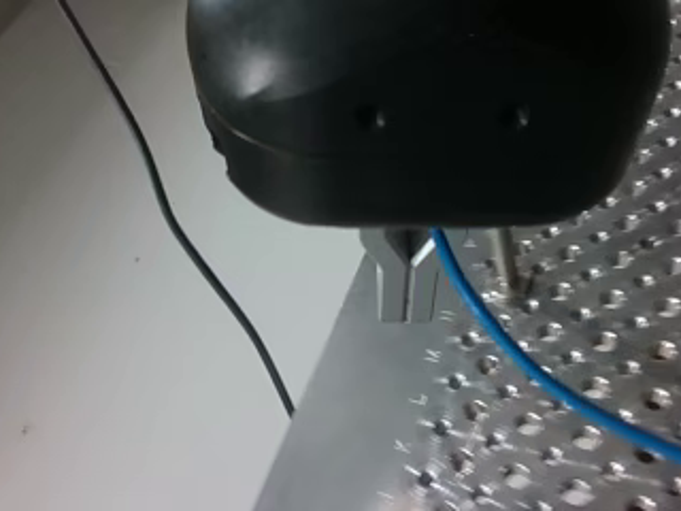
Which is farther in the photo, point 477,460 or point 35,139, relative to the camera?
point 35,139

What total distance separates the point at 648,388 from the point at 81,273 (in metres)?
1.341

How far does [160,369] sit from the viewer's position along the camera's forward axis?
3.799ft

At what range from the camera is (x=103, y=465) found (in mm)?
1070

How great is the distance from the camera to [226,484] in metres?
0.975

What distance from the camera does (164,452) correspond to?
3.435 feet

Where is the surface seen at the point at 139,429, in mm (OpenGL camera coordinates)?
(-338, -292, -1092)

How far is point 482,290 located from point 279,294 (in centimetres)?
88.3

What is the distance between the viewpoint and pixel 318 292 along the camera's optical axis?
3.666ft

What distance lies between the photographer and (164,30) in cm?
190.1

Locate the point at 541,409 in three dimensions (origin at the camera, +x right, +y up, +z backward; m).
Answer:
(0.075, -0.057, -0.238)

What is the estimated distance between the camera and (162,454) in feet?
3.426

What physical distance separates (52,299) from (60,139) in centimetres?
57.3

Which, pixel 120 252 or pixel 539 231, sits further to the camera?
pixel 120 252

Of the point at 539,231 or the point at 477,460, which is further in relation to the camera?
the point at 539,231

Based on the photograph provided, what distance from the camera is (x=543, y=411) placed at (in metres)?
0.237

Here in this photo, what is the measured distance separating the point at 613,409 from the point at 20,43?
2.414m
